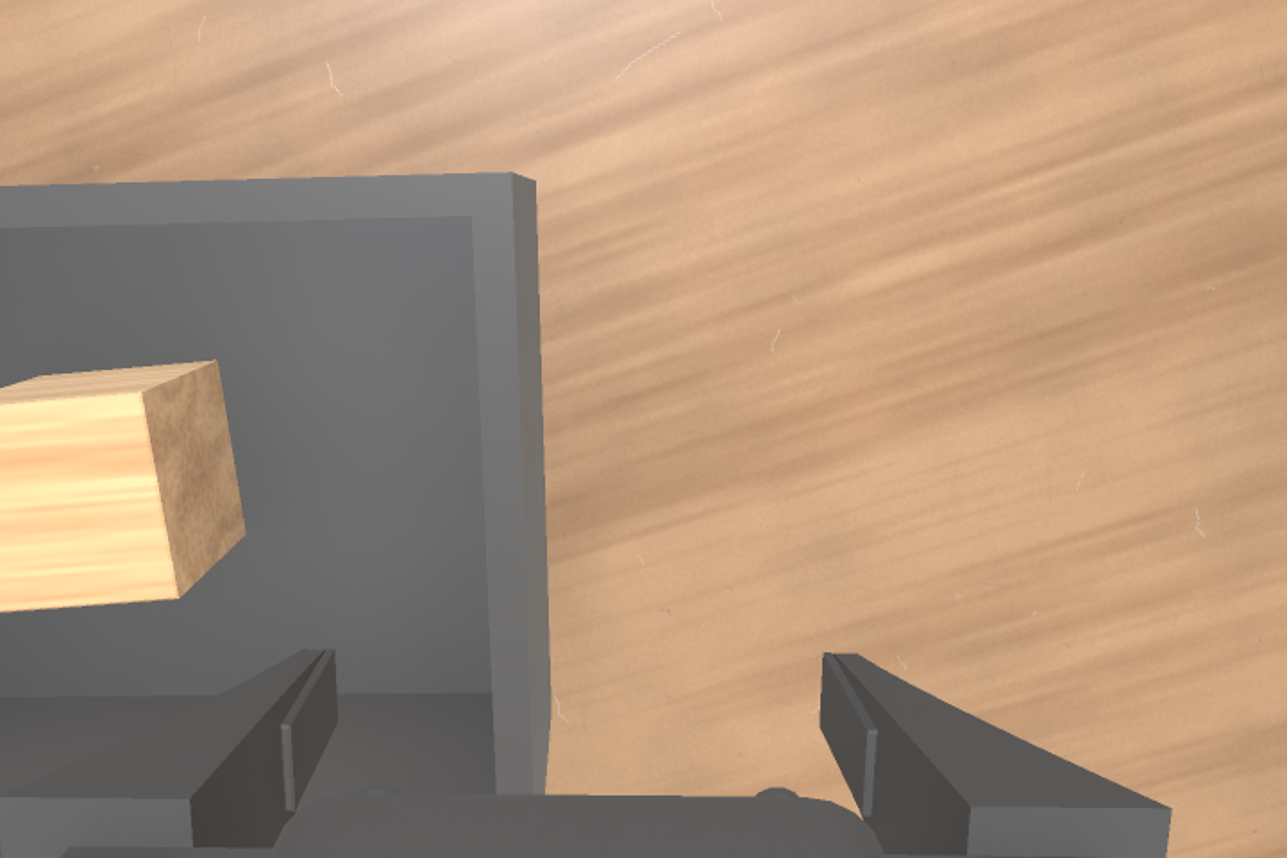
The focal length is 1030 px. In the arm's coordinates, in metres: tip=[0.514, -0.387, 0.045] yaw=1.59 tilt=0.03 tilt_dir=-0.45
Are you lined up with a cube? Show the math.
Cube: pixel (92, 487)
Going straight down, the gripper lands at: (583, 501)
Error right in the image: about -0.092 m
Error up in the image: about 0.016 m
Image right, in the arm's axes = (cos(yaw), sin(yaw)) = (cos(1.59), sin(1.59)) = (-0.019, 1.000)
Image up, in the arm's axes = (-sin(yaw), cos(yaw)) = (-1.000, -0.019)
Move = error right * image right + error up * image up = -0.092 * (-0.019, 1.000) + 0.016 * (-1.000, -0.019) = (-0.014, -0.092) m
Goal = tip + move = (0.514, -0.387) + (-0.014, -0.092) = (0.500, -0.479) m
Length of the move = sqrt((-0.014)^2 + (-0.092)^2) = 0.093 m
Lined up (within 0.02 m)? 0.093 >= 0.02, so no
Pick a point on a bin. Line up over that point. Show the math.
Bin: pixel (311, 462)
Going straight down, the gripper lands at: (583, 501)
Error right in the image: about -0.061 m
Error up in the image: about 0.010 m
Image right, in the arm's axes = (cos(yaw), sin(yaw)) = (cos(1.59), sin(1.59)) = (-0.019, 1.000)
Image up, in the arm's axes = (-sin(yaw), cos(yaw)) = (-1.000, -0.019)
Move = error right * image right + error up * image up = -0.061 * (-0.019, 1.000) + 0.010 * (-1.000, -0.019) = (-0.009, -0.061) m
Goal = tip + move = (0.514, -0.387) + (-0.009, -0.061) = (0.505, -0.448) m
Length of the move = sqrt((-0.009)^2 + (-0.061)^2) = 0.062 m
Lined up before moving (within 0.02 m)? 0.062 >= 0.02, so no
